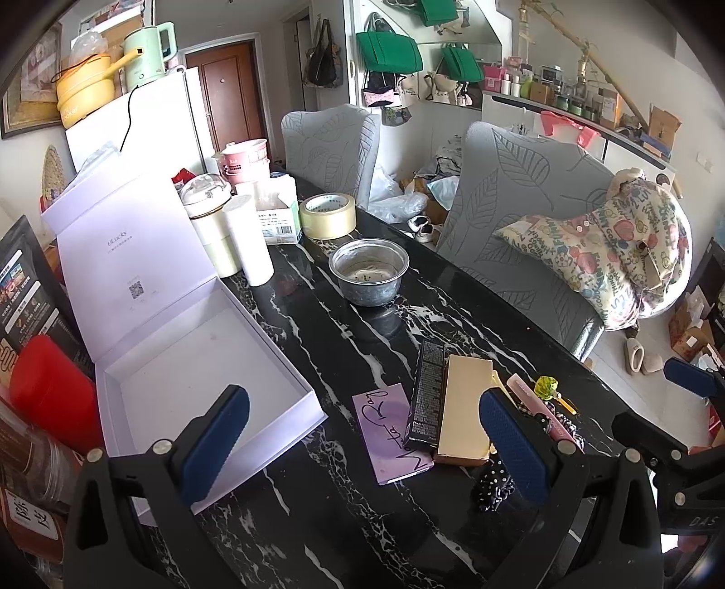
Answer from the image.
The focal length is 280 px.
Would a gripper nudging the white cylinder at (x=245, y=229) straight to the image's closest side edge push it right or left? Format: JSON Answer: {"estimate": "left"}
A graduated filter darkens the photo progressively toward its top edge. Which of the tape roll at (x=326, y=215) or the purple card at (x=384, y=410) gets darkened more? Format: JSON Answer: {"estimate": "the tape roll"}
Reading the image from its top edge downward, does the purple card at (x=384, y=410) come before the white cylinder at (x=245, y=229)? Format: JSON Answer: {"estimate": "no"}
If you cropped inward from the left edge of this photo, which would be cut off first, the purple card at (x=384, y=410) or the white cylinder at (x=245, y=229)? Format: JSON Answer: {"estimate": "the white cylinder"}
